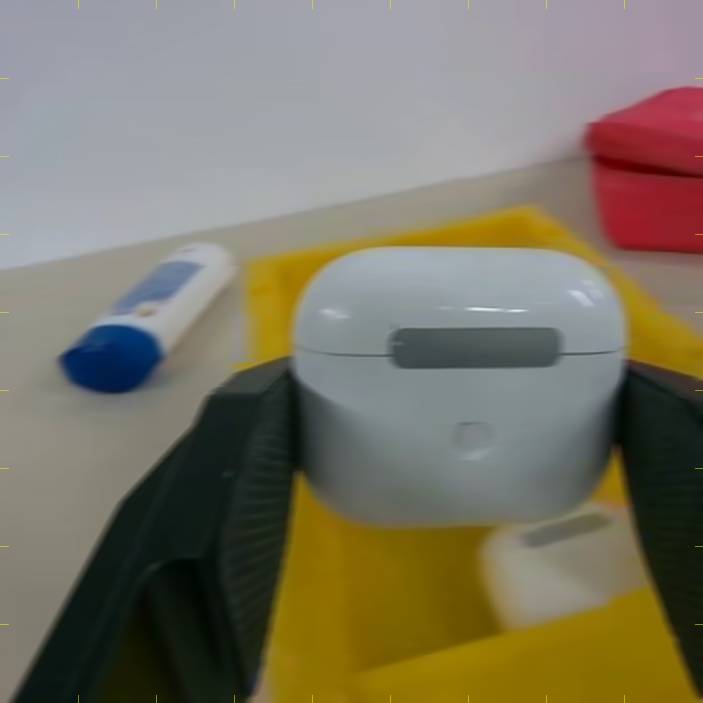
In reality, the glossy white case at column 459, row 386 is 49 mm wide.
